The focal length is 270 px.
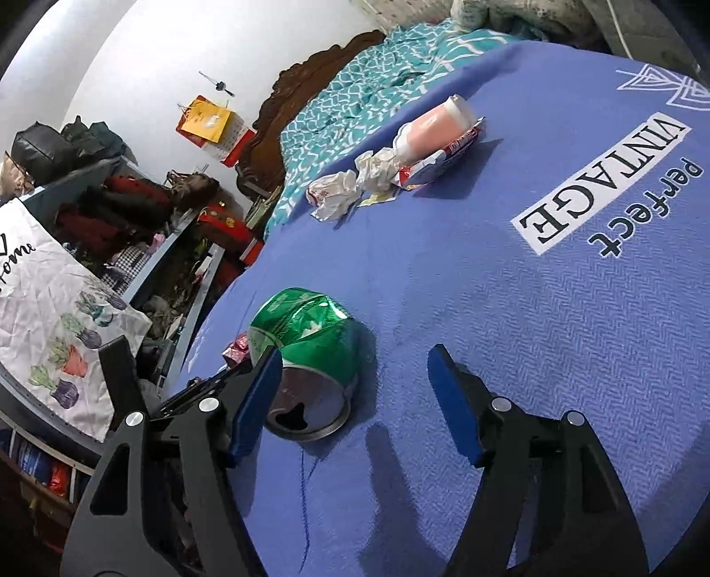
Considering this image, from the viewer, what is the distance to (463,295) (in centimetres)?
14.2

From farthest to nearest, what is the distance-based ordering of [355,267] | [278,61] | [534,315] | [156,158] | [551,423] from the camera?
[156,158], [278,61], [355,267], [534,315], [551,423]

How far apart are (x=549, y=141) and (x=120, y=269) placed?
1.716 meters

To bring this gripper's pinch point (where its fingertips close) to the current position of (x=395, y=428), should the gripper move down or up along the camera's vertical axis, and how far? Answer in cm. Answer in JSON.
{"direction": "down", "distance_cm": 3.6}

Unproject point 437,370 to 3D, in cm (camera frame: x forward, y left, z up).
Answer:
(10.4, -3.4, -3.5)

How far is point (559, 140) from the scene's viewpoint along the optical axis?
139 millimetres

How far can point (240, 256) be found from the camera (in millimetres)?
2035

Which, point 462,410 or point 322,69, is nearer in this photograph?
point 462,410

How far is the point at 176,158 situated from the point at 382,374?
256.9 cm

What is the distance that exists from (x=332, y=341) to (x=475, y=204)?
13.5 cm

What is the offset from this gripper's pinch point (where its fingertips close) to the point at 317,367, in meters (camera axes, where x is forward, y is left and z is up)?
(0.004, 0.020, -0.005)

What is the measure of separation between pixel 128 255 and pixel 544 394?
1.823m

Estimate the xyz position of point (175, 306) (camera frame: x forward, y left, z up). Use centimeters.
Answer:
(131.5, 101.3, -11.9)

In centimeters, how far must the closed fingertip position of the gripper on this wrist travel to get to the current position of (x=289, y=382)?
3.7

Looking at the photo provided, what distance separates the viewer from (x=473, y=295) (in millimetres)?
137

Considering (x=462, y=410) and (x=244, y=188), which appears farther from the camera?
(x=244, y=188)

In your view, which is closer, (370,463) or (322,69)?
(370,463)

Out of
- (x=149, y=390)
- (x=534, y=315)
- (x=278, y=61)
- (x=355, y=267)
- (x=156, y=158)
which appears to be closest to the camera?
(x=534, y=315)

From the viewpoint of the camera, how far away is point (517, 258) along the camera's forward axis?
0.127m

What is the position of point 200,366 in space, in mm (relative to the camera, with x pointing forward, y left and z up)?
(506, 331, -175)

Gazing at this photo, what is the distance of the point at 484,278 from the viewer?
13.7 cm

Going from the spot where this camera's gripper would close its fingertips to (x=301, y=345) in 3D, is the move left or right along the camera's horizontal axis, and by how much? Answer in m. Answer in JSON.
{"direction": "left", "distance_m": 0.029}

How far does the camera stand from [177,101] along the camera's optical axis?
5.106 ft

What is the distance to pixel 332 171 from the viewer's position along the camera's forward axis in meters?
0.495

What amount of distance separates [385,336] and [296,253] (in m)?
0.290

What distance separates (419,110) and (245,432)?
47.5 cm

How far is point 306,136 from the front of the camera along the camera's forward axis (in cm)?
162.7
